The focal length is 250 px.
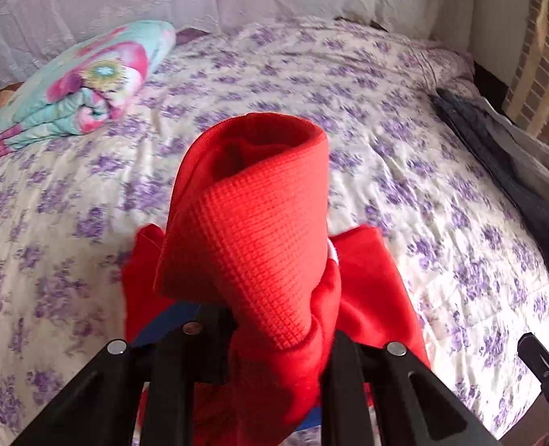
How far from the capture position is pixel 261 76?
1.597 feet

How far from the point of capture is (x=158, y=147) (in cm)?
31.6

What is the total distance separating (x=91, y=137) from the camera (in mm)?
309

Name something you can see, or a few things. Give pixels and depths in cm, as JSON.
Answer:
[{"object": "red pants", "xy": [257, 247], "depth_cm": 5.4}, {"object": "folded quilt", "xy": [89, 91], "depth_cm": 27.7}]

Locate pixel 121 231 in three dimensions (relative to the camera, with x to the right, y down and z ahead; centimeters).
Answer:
(-16.4, 1.0, 22.9)

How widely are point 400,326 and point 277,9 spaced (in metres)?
0.756

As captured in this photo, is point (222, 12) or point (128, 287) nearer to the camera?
point (128, 287)

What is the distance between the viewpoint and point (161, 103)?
0.383 meters

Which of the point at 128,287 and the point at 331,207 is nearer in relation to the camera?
the point at 128,287

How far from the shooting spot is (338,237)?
0.213 m

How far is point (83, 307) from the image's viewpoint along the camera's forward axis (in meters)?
0.170

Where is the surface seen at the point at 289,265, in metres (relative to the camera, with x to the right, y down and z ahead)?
(0.004, 0.010, 0.058)

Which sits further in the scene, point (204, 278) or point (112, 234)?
point (112, 234)

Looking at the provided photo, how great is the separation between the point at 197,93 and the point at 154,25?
1.031ft

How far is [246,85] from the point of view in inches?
17.92

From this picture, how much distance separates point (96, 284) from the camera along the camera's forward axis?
7.41 inches

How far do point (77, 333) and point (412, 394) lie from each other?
0.246m

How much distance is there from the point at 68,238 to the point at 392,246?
0.359 m
